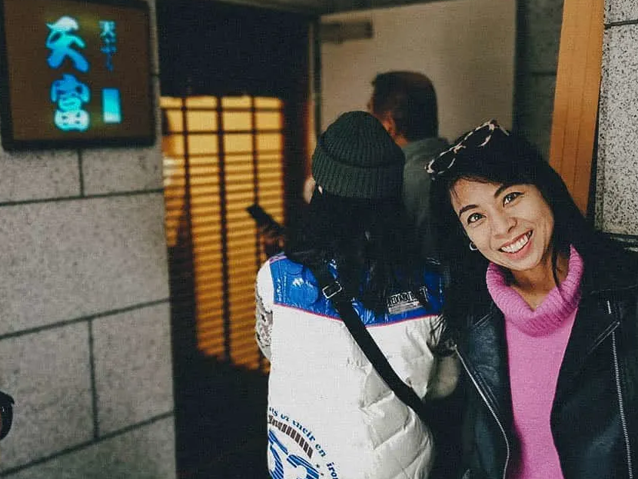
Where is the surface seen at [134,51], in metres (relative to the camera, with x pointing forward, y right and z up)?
(3.25, -0.92, 0.94)

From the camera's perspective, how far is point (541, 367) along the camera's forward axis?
5.54 ft

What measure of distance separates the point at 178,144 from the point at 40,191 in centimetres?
97

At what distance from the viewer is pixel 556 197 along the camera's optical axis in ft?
5.80

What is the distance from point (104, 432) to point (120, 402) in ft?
0.53

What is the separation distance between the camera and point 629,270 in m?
1.60

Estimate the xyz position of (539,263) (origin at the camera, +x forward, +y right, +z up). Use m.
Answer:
(1.75, 0.60, -0.06)

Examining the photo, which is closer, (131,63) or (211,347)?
(131,63)

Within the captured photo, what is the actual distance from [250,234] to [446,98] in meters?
1.53

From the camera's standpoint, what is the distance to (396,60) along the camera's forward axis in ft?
13.2

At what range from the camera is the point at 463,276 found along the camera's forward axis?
1.93 meters

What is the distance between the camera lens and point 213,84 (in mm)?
3972

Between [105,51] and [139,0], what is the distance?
0.33 m

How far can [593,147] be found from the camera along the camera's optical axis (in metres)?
2.13

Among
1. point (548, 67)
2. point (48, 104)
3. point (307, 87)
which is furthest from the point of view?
point (307, 87)

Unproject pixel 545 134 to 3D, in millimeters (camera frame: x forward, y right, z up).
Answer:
(3657, 1288, 599)

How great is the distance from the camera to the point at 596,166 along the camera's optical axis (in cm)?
206

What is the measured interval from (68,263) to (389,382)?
188 cm

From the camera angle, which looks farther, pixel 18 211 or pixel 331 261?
pixel 18 211

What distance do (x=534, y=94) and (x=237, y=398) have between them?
2675 millimetres

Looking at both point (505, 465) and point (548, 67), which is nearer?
point (505, 465)

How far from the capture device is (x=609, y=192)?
6.34 ft

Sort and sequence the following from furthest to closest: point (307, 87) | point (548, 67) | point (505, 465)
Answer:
point (307, 87) → point (548, 67) → point (505, 465)
